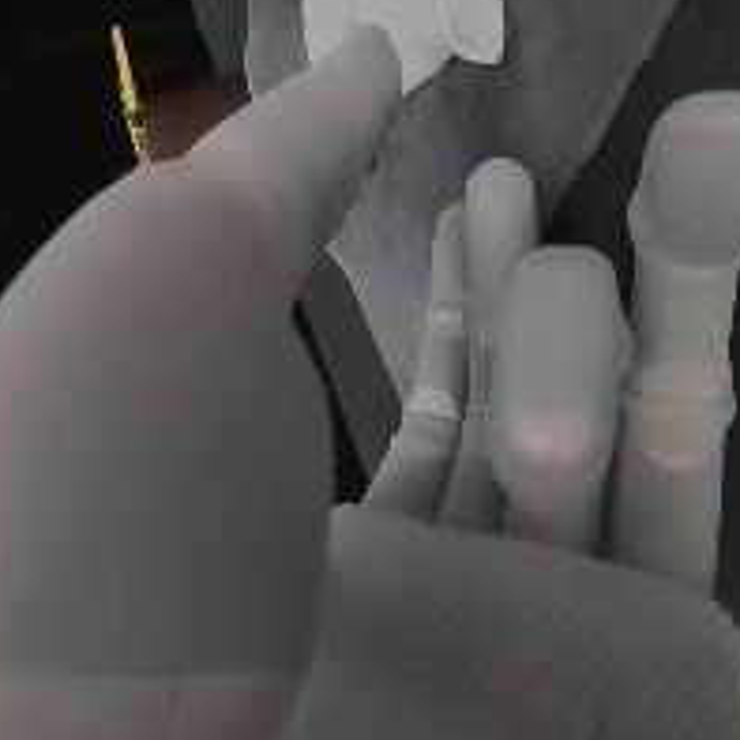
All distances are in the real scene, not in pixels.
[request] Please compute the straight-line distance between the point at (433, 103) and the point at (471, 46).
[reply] Around 5.0 cm.
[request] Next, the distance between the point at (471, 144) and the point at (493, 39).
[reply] Around 4.7 cm.
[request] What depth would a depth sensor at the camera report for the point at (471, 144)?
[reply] Around 19.3 cm.
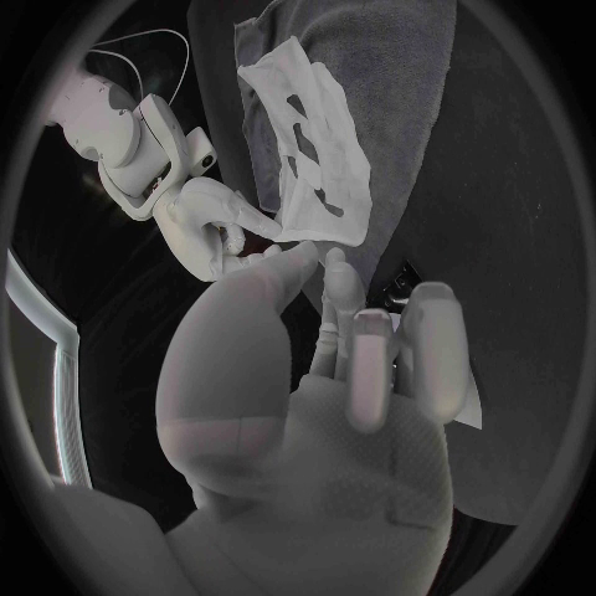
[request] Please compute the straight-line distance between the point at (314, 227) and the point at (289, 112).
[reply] Around 12.4 cm.
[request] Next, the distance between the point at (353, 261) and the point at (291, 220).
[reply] Around 10.9 cm.
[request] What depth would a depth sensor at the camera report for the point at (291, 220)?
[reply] Around 25.1 cm.
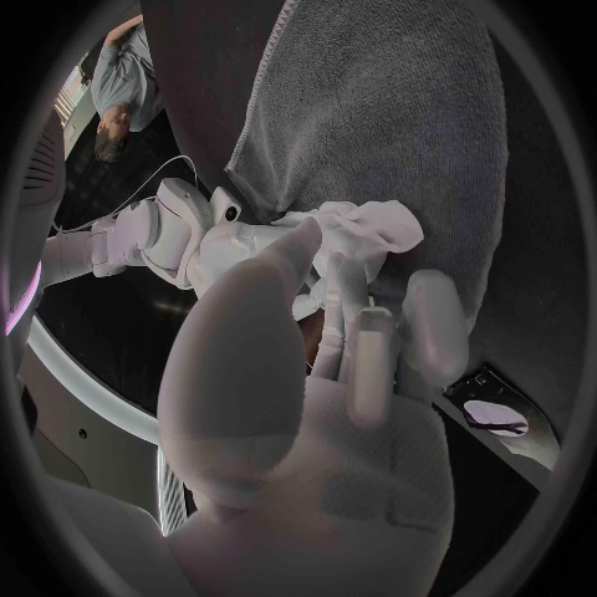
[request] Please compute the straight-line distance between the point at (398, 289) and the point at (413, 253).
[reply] Around 4.7 cm.
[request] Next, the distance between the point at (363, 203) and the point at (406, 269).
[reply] Around 5.2 cm.
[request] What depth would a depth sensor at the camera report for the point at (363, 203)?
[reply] Around 10.1 cm.
